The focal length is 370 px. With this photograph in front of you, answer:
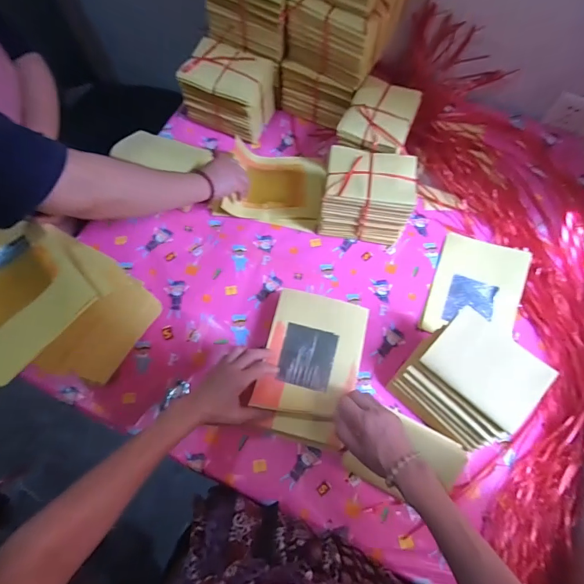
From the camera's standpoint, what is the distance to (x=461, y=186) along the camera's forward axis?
0.804 metres

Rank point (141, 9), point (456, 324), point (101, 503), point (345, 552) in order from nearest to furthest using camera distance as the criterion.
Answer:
point (101, 503), point (345, 552), point (456, 324), point (141, 9)

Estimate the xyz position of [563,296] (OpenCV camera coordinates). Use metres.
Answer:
(0.513, 0.009, 0.698)

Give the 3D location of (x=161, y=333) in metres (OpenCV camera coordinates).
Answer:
(-0.238, 0.076, 0.673)

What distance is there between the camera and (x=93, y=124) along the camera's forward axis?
1367mm

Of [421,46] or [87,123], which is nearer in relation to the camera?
[421,46]

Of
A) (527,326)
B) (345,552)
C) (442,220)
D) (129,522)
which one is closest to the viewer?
(345,552)

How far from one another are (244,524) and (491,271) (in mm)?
627

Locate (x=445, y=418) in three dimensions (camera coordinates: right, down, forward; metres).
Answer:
(0.241, 0.199, 0.580)

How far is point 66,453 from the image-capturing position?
1264 millimetres

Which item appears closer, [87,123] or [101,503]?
[101,503]

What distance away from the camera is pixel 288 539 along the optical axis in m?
0.454

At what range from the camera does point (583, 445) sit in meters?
0.592

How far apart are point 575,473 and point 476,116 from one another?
78.8cm

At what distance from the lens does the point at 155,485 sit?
1.396 metres

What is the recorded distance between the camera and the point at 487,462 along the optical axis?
602 millimetres

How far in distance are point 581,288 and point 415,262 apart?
312 millimetres

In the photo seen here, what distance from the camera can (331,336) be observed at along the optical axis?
628 millimetres

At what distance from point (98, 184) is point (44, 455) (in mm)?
1180

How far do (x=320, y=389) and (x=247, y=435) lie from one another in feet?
0.474

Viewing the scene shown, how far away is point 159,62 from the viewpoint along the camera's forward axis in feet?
4.182

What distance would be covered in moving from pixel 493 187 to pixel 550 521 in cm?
61.4

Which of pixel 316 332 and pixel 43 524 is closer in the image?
pixel 43 524
